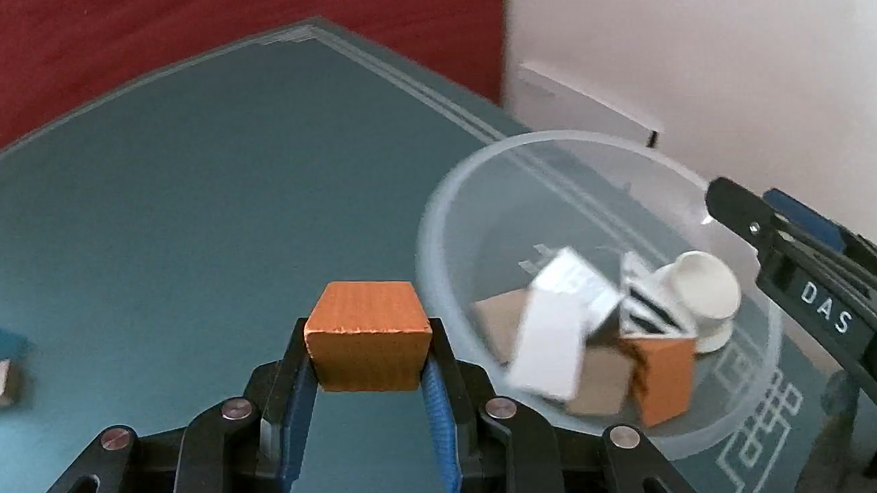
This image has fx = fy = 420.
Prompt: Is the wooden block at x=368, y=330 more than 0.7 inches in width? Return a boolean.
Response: true

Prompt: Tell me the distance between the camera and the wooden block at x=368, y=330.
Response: 3.8 inches

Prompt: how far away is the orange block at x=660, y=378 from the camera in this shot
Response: 5.4 inches

